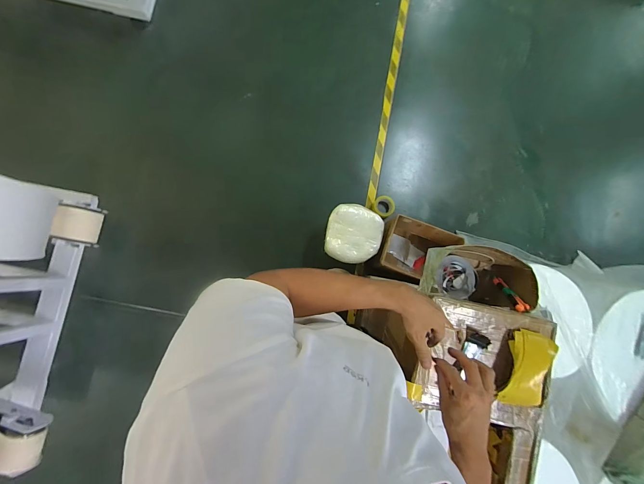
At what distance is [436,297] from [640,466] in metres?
1.213

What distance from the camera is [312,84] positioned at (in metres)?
1.647

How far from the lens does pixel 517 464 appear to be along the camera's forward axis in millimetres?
699

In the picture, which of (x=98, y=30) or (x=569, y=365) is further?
(x=98, y=30)

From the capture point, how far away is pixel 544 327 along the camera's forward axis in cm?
71.1

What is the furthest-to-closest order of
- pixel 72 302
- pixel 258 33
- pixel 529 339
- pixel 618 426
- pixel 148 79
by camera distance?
1. pixel 148 79
2. pixel 258 33
3. pixel 72 302
4. pixel 618 426
5. pixel 529 339

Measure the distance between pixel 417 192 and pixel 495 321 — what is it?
102.5cm

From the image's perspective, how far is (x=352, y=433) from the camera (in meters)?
0.227

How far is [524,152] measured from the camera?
1580 millimetres

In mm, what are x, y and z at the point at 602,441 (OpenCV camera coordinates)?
(1063, 755, 1125)

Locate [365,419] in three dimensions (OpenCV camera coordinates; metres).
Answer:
(0.036, 0.148, 0.247)

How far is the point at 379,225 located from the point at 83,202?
3.770 ft

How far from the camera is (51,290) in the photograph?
4.361ft

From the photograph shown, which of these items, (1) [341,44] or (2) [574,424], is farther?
(1) [341,44]

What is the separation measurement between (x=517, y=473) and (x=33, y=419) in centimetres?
139.2

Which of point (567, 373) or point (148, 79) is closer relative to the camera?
point (567, 373)

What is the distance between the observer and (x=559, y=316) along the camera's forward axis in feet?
3.534

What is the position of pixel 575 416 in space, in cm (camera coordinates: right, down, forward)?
(98.3, 67.6, 114.9)

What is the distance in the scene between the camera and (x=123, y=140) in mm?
1881

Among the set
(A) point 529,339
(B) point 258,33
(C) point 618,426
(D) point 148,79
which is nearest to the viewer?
(A) point 529,339

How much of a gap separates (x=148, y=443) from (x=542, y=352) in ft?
2.626

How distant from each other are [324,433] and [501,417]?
0.702m

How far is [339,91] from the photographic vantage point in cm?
163.0
